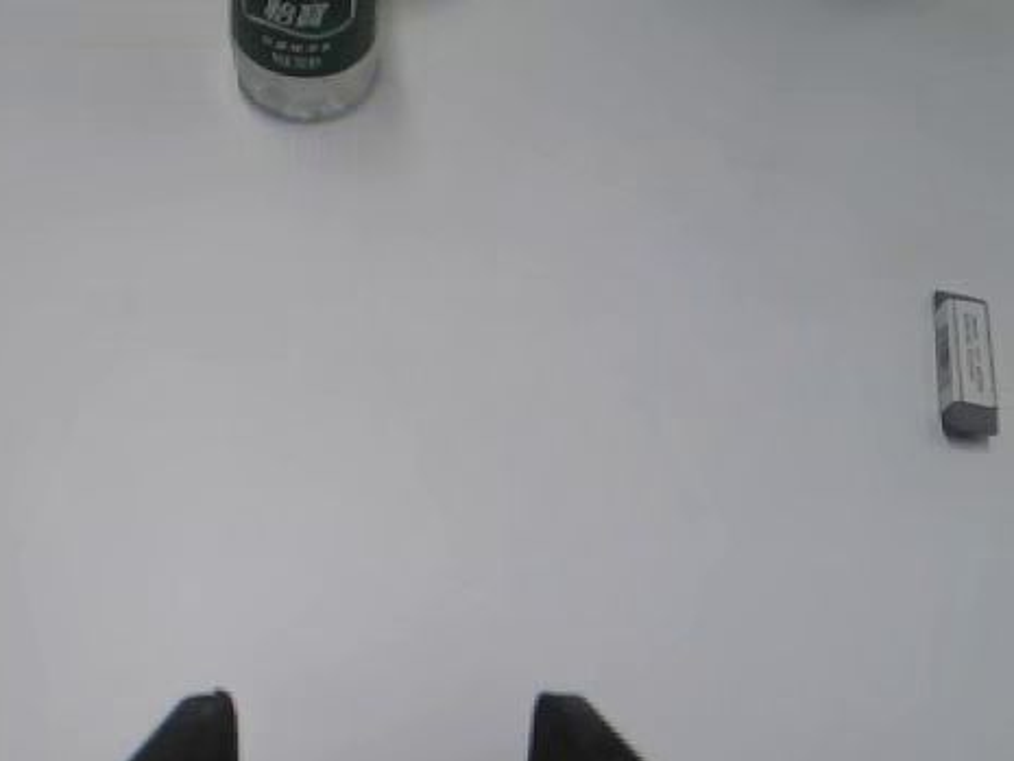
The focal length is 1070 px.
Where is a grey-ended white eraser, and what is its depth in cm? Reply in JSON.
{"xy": [960, 317], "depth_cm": 39.3}
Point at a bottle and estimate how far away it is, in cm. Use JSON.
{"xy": [306, 53], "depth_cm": 40.3}
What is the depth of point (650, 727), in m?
0.330
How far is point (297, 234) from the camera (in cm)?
41.0
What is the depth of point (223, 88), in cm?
44.2
